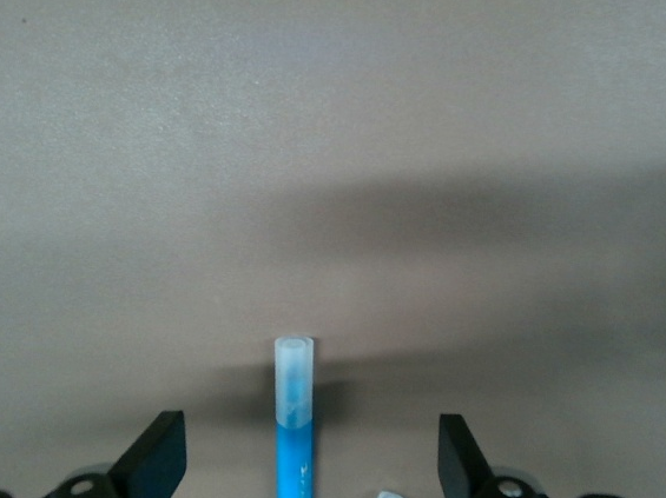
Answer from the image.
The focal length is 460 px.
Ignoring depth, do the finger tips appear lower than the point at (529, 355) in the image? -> yes
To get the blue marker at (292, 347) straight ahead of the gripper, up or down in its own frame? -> up
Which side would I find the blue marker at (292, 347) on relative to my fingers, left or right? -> left
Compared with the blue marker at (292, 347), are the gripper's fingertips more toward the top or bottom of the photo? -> bottom
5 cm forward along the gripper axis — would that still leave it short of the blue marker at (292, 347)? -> no
